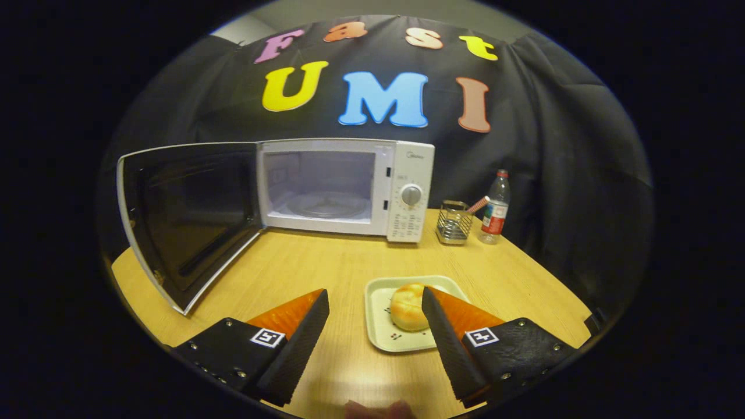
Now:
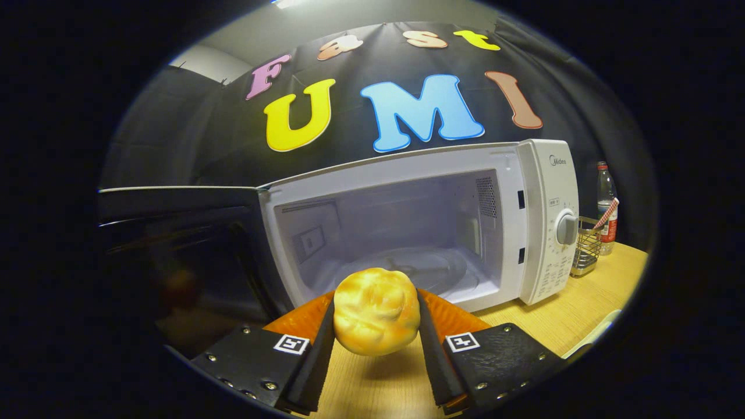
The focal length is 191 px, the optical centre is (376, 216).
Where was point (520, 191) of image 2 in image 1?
[389, 167]
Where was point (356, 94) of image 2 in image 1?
[340, 77]
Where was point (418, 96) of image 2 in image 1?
[385, 88]
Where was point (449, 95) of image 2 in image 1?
[411, 91]
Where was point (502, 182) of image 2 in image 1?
[377, 160]
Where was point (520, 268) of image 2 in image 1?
[384, 213]
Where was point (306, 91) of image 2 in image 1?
[303, 67]
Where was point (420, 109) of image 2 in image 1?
[383, 98]
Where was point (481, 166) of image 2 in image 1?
[370, 150]
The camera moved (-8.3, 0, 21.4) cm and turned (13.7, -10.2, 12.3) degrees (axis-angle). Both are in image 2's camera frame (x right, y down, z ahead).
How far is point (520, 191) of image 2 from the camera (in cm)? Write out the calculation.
Same point in image 1: (389, 167)
Lens distortion: too large to triangulate
Estimated depth ≈ 16.4 cm
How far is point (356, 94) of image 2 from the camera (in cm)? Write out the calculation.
Same point in image 1: (340, 77)
Lens distortion: too large to triangulate
Estimated depth ≈ 49.0 cm
